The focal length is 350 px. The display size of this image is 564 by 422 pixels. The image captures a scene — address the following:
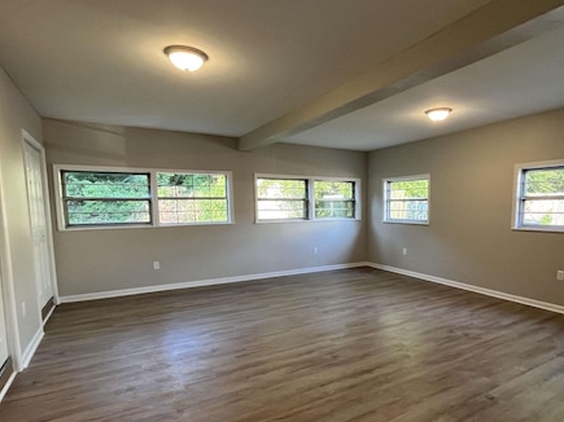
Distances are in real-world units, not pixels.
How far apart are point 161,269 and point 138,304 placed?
0.89 m

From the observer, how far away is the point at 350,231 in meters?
7.43

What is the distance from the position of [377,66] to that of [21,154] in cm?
354

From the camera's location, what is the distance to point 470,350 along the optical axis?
119 inches

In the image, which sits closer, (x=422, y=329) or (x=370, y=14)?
(x=370, y=14)

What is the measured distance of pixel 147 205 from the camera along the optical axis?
593 cm

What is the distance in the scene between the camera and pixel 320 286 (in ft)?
19.0

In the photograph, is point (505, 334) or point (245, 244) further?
point (245, 244)

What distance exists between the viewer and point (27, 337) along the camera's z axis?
347cm

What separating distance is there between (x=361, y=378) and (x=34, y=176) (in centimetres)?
435

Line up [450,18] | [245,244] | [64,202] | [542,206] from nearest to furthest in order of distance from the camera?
[450,18] → [542,206] → [64,202] → [245,244]

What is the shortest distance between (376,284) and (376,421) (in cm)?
388

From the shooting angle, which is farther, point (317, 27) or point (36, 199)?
point (36, 199)

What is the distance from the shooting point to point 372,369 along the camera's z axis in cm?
279

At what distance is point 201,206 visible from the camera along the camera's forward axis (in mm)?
6227

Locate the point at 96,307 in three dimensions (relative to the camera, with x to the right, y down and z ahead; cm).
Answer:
(-248, 135, 505)

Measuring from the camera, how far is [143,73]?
345cm

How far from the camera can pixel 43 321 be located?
430cm

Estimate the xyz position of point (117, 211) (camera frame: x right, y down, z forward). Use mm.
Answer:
(-2463, 49, 5755)

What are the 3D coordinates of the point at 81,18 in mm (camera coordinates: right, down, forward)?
(-1243, -1199, 2524)

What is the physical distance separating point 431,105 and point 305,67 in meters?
1.82

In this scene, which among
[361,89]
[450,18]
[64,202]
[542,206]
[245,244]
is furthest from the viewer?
[245,244]

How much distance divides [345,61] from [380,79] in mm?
323
